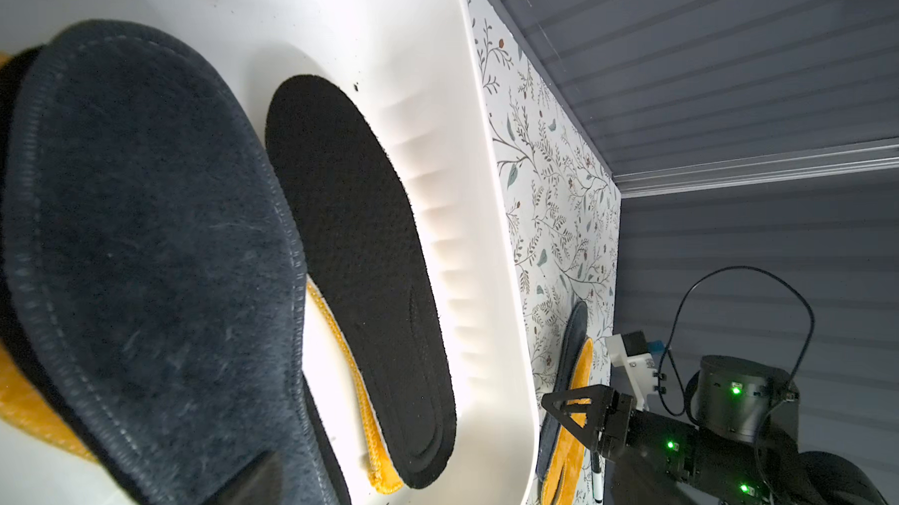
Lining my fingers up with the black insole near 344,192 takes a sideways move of 0.053 m left.
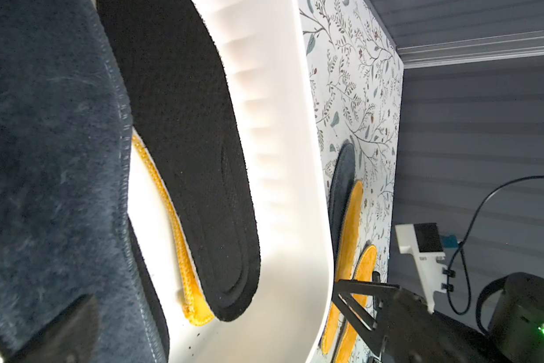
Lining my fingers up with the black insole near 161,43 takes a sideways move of 0.046 m left.
